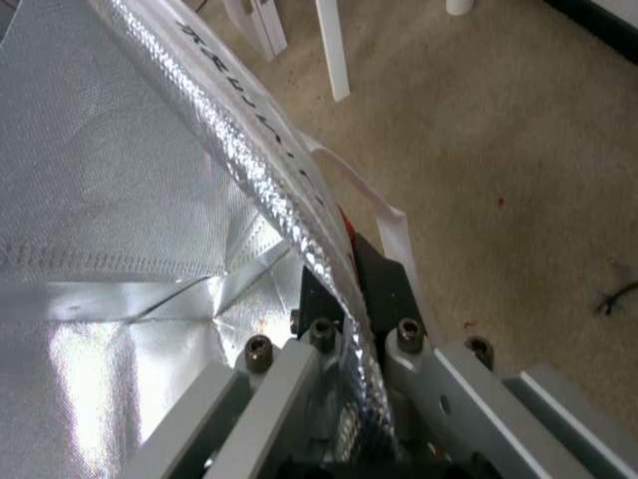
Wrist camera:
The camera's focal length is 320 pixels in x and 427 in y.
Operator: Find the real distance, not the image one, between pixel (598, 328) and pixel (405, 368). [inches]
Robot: 26.9
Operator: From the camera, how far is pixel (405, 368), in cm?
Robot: 8.7
